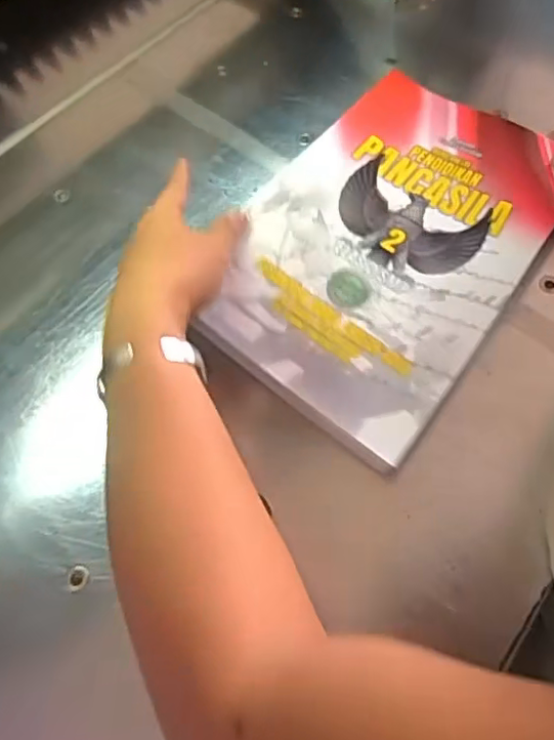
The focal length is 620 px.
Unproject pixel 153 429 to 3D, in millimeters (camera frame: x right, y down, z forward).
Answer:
(-65, 28, 365)

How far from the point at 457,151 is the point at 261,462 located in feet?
1.066

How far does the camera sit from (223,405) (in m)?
0.576

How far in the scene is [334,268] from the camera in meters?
0.483

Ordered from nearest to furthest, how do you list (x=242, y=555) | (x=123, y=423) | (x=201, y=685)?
(x=201, y=685) → (x=242, y=555) → (x=123, y=423)

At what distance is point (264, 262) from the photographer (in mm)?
483

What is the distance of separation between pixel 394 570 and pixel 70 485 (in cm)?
40.3

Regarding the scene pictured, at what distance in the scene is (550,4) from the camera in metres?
0.638

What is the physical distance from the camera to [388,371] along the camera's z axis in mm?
447

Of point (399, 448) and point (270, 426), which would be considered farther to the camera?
point (270, 426)

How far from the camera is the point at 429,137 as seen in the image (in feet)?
1.740

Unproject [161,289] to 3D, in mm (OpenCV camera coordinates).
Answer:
(-70, -55, 401)

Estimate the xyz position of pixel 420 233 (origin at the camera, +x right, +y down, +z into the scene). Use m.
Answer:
(0.119, -0.114, 0.482)

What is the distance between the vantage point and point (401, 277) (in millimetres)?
474

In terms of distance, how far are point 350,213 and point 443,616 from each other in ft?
1.077

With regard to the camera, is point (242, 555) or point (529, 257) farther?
point (529, 257)

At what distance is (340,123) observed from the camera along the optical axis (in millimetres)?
527

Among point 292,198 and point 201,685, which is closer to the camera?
point 201,685

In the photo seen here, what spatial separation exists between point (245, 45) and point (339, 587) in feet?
1.984

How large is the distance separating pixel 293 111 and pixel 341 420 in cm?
33.1

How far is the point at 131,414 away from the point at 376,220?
0.823 ft

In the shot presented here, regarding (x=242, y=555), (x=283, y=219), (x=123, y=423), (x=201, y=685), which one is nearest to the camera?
(x=201, y=685)

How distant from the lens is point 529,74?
0.708m
